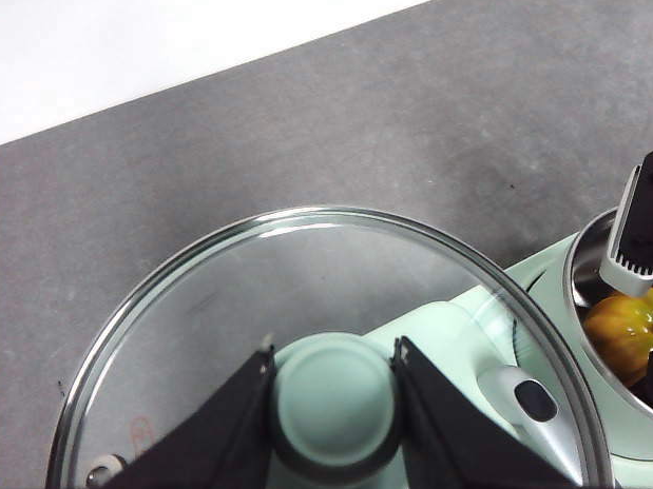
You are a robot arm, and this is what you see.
In this picture, how far from the camera is the surface at <565, 332>?
Answer: The depth is 0.29 metres.
depth of the surface at <348, 27>
Answer: Depth: 0.61 metres.
Is the surface at <641, 394> less than 0.51 metres out from the lens? Reply YES or NO.
Answer: YES
Could you work out the distance between the surface at <57, 97> and the surface at <565, 332>?
Answer: About 0.50 metres apart.
What's the camera depth reading for the surface at <157, 249>?
Answer: Depth: 0.45 metres.
